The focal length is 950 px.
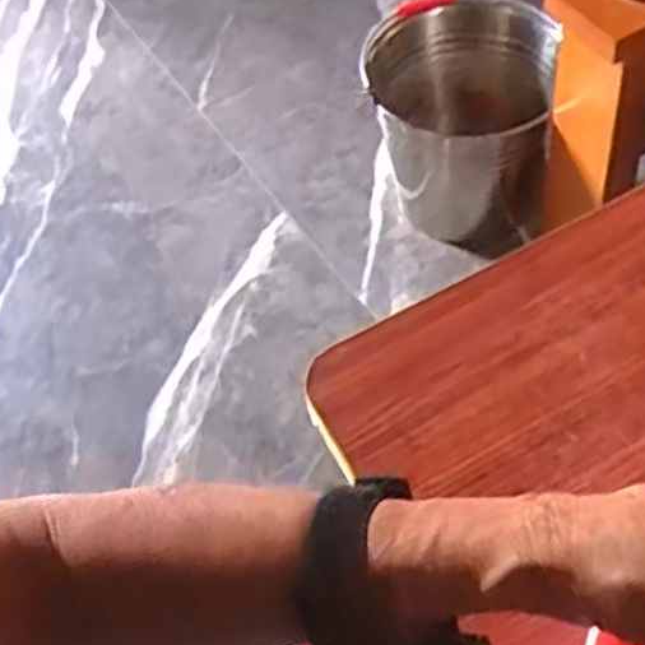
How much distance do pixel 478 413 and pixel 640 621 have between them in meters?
0.285

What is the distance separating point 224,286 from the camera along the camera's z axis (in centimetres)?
126.5

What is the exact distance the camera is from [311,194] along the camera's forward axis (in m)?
1.322

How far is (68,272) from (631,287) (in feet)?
2.947

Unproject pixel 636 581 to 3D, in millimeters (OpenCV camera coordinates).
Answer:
(97, 80, 293)

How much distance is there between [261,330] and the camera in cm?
121.6

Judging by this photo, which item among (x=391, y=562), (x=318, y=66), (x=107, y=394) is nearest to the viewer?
(x=391, y=562)

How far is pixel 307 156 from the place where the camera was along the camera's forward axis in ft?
4.486

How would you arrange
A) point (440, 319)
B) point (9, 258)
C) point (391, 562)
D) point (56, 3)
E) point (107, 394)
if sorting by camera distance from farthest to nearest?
point (56, 3)
point (9, 258)
point (107, 394)
point (440, 319)
point (391, 562)

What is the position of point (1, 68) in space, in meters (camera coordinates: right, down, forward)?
(-0.537, -0.428, 1.604)

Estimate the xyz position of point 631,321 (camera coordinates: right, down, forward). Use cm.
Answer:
(19.7, 0.0, 59.6)

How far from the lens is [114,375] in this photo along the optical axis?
3.900ft

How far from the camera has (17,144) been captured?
5.028 feet

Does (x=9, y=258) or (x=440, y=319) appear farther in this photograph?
(x=9, y=258)

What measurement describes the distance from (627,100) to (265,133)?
0.603m

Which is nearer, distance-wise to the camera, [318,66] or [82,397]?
[82,397]

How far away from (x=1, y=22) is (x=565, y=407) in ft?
4.665

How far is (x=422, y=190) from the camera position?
1248mm

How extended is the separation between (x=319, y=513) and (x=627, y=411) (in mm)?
296

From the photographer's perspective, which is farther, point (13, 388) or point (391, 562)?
point (13, 388)

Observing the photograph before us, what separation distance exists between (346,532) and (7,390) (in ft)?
3.108

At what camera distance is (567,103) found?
1051 millimetres

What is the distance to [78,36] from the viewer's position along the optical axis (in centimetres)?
168.8
